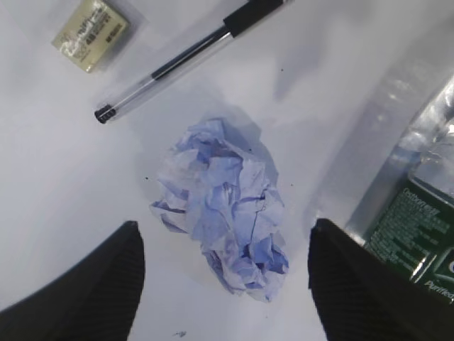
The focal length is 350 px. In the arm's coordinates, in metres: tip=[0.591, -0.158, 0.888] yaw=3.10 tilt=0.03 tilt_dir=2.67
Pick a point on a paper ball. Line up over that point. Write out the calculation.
Paper ball: at (223, 199)
Spot straight below the gripper: (220, 173)
Error right in the picture ≈ 0.001 m
Error up in the picture ≈ -0.008 m
Picture right, in the arm's axes = (cos(yaw), sin(yaw)) = (cos(3.10), sin(3.10)) = (-0.999, 0.042)
Picture up, in the arm's axes = (-sin(yaw), cos(yaw)) = (-0.042, -0.999)
Move = error right * picture right + error up * picture up = 0.001 * (-0.999, 0.042) + (-0.008) * (-0.042, -0.999) = (-0.001, 0.008) m
New position = tip + move = (0.591, -0.158) + (-0.001, 0.008) = (0.590, -0.150) m
Distance to move = sqrt((-0.001)^2 + 0.008^2) = 0.008 m
Already lined up (within 0.02 m)? 0.008 < 0.02, so yes
